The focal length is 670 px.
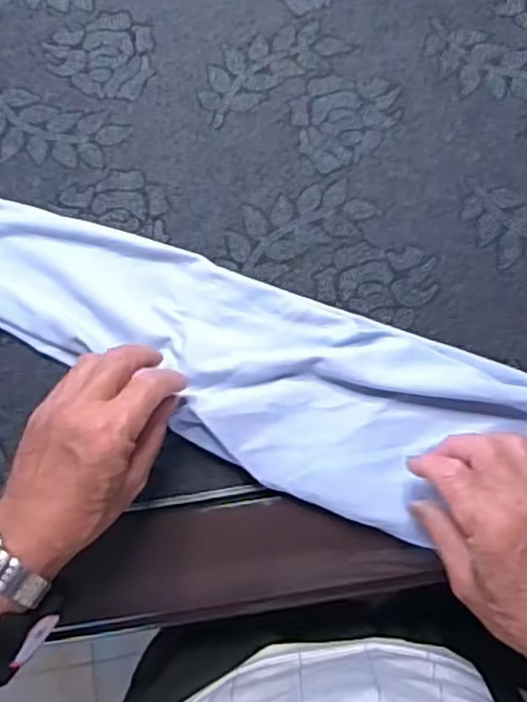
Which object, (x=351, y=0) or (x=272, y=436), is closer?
(x=272, y=436)

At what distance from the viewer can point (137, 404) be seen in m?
0.459

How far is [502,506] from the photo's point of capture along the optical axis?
421 mm

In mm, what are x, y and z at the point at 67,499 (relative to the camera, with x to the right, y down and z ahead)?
(-119, 89, 442)

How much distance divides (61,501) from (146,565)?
0.493 ft

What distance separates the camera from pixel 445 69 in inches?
23.51

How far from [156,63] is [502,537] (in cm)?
51.2

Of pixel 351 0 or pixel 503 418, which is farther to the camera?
pixel 351 0

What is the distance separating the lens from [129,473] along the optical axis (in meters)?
0.468

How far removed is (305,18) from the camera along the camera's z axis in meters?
0.625

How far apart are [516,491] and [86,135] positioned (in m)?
0.480

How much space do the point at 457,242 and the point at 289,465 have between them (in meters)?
0.237

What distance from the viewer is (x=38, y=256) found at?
58.9cm

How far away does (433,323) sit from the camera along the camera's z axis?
1.829 feet

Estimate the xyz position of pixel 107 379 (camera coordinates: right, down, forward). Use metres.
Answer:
(-0.102, 0.016, 0.466)

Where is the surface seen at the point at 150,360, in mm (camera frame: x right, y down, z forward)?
(-81, 3, 511)

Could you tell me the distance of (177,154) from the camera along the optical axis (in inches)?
24.12

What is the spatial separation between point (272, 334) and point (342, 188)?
14.9 cm

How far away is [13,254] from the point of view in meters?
0.591

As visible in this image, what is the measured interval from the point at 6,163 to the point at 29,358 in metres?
0.187
